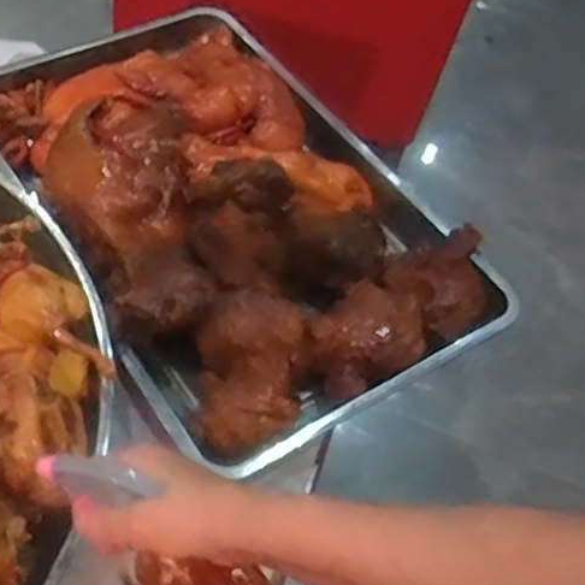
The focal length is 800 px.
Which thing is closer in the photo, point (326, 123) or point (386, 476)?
point (326, 123)

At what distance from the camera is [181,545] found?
1.511 ft

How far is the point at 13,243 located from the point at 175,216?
163 millimetres

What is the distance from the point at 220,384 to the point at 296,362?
0.08 metres

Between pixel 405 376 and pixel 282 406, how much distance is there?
0.443 ft

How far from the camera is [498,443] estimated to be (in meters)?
1.72

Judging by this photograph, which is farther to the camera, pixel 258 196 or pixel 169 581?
pixel 258 196

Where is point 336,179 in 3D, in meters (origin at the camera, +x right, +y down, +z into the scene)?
(0.047, -0.127, 0.917)

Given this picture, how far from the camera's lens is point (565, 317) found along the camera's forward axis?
1.96m

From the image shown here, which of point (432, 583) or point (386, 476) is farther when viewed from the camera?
point (386, 476)

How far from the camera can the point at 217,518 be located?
456 millimetres

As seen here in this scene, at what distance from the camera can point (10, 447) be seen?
57.4cm

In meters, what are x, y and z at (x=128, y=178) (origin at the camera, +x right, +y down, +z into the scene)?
(-0.163, -0.113, 0.772)

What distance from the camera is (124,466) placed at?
49.1 cm

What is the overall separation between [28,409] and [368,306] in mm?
343

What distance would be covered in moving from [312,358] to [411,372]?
0.10 metres

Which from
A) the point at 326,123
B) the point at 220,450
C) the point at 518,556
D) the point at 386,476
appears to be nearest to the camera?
the point at 518,556

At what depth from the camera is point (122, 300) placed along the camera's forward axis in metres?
0.71

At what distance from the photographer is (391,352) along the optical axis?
2.550 feet

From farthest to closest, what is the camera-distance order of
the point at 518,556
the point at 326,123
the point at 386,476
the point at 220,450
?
the point at 386,476 → the point at 326,123 → the point at 220,450 → the point at 518,556

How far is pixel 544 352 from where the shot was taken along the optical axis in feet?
6.22

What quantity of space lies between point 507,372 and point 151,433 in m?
1.24

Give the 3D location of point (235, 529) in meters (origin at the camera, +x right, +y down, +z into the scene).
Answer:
(-0.033, 0.134, 0.453)
